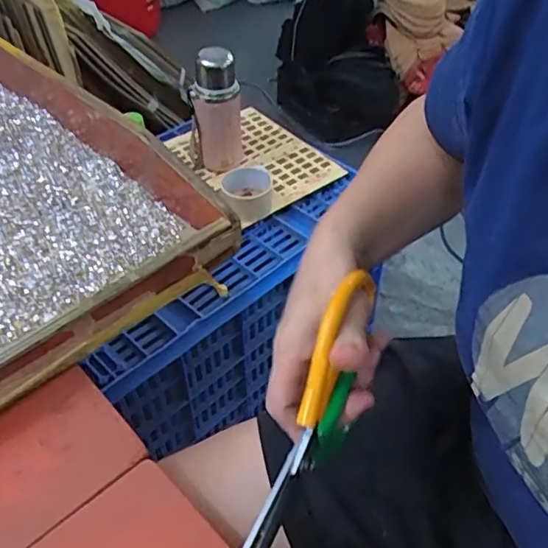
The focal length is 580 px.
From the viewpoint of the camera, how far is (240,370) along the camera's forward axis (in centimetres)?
98.7

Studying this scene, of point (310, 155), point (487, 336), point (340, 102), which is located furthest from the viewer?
point (340, 102)

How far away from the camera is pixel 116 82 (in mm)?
1516

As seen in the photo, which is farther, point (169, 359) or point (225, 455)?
point (169, 359)

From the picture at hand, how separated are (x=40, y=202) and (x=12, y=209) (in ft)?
0.085

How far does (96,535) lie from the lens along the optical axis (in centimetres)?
34.3

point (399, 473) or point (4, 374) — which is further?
point (399, 473)

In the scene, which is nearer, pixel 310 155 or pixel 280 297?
pixel 280 297

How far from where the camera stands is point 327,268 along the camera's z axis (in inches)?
14.22

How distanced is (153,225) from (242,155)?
0.597m

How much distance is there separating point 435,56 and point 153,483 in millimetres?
1780

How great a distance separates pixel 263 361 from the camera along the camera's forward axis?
1.042 metres

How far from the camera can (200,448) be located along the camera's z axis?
49.5 centimetres

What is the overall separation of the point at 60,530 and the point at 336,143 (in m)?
1.607

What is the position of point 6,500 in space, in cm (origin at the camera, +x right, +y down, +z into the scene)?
(-16.4, 13.9, 35.5)

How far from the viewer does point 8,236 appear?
20.16 inches

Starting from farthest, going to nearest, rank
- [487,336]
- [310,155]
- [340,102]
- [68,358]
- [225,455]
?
1. [340,102]
2. [310,155]
3. [225,455]
4. [68,358]
5. [487,336]

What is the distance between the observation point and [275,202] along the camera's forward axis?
1003mm

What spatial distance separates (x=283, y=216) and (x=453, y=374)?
56.3 cm

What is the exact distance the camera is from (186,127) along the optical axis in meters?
1.180

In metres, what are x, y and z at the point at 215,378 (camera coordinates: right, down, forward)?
(-0.095, 0.171, 0.942)

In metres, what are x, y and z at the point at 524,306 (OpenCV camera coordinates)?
(0.120, 0.015, 0.278)

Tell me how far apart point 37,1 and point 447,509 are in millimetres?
1398
